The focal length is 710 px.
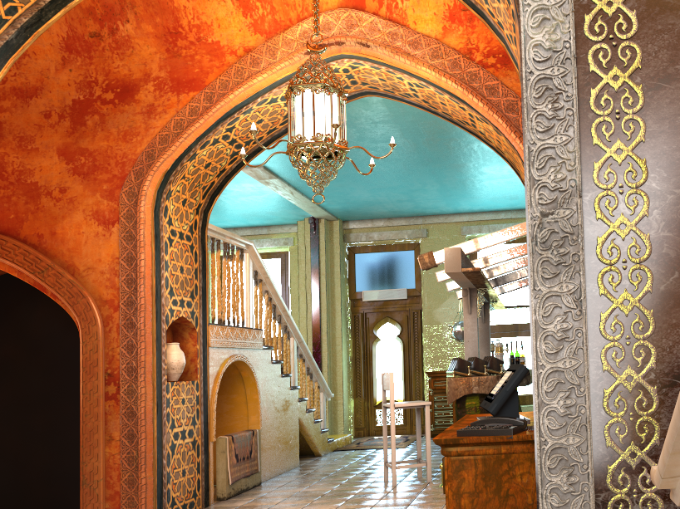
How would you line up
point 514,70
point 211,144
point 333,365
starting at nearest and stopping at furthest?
point 514,70, point 211,144, point 333,365

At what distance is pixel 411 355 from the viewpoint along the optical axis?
1433 centimetres

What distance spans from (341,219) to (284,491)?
7.30 meters

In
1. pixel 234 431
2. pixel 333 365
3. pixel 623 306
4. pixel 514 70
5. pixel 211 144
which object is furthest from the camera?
pixel 333 365

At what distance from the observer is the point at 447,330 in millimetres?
14076

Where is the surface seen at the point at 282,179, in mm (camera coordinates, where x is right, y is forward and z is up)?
(-876, 11778, 1154)

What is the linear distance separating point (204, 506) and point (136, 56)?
15.0 ft

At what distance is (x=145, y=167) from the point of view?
7.37 meters

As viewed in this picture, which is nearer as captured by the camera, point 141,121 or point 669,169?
point 669,169

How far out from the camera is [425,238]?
14490 millimetres

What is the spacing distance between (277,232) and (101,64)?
785 centimetres

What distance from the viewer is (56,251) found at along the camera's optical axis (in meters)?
7.51

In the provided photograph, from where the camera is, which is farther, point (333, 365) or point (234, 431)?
point (333, 365)

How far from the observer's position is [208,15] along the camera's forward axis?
23.7 feet

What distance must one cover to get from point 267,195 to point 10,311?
16.9 ft

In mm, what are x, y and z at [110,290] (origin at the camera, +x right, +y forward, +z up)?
(-2089, 7303, -361)

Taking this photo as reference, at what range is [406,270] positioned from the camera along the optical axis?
14.7m

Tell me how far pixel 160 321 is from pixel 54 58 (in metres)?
2.72

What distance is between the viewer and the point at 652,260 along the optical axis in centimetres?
297

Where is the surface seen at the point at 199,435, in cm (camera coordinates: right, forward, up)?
(-142, 781, -192)

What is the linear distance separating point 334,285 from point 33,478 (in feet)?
23.9

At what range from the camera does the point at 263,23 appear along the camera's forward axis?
7.13 m
